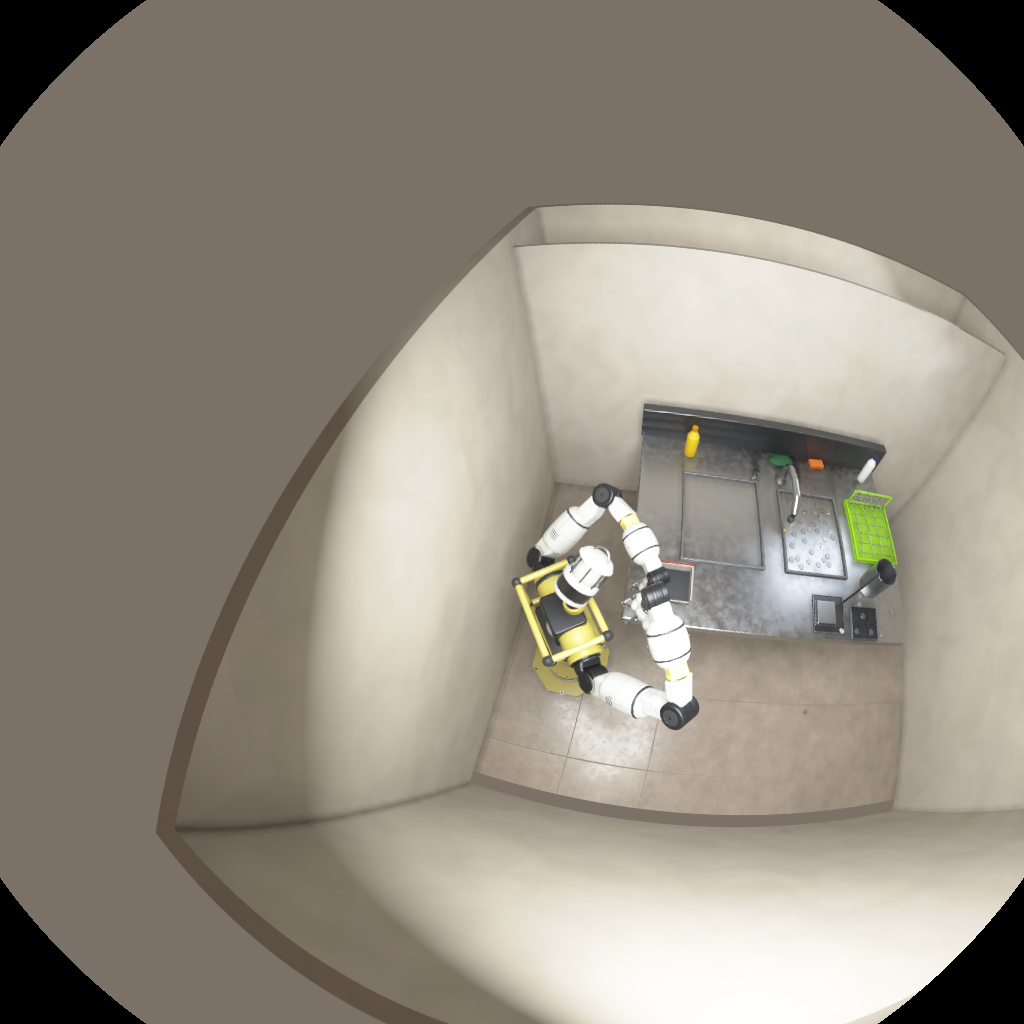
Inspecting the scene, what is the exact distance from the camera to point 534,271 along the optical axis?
197.2 centimetres

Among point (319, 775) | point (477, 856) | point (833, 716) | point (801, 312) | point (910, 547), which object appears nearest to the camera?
point (319, 775)

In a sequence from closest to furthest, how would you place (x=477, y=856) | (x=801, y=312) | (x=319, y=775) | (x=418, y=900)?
1. (x=418, y=900)
2. (x=319, y=775)
3. (x=477, y=856)
4. (x=801, y=312)

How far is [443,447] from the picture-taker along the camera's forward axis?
1.514m

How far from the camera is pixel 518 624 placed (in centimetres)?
300.6

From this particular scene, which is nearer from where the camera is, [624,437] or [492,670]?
[492,670]

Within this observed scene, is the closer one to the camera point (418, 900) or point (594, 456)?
point (418, 900)

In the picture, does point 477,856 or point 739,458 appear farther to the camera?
point 739,458

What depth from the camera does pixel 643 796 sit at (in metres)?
2.060

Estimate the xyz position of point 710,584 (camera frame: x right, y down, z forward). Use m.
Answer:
(1.188, 0.434, 2.032)

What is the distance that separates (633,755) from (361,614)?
89.64 inches

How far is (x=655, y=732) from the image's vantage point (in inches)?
91.11

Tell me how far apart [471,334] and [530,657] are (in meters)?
2.337

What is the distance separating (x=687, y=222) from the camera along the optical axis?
1908 millimetres

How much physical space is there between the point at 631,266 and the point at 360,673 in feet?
7.755

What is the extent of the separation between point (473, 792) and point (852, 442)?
146.86 inches

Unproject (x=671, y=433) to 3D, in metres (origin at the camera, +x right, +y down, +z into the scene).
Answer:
(1.199, -0.590, 2.640)

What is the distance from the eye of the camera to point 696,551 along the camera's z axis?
2.167 m

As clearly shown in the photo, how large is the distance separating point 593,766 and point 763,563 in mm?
1824

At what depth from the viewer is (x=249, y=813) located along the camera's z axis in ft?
2.002

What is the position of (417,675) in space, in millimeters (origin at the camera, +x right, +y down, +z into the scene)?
(-409, 708, 1505)

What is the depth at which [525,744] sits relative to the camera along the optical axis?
2453 millimetres

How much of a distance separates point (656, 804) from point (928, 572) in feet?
9.947
